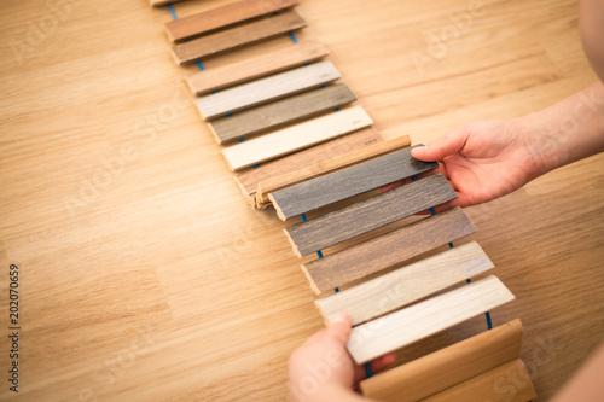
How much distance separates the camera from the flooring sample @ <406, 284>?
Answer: 89.9 centimetres.
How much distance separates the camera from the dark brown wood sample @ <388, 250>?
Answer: 91.8 centimetres.
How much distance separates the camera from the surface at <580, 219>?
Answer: 102.5 centimetres.
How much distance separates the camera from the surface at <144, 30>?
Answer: 115.8 centimetres.
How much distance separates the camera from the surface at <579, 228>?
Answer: 101.7 centimetres.
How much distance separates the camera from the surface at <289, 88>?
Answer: 109.3 centimetres.
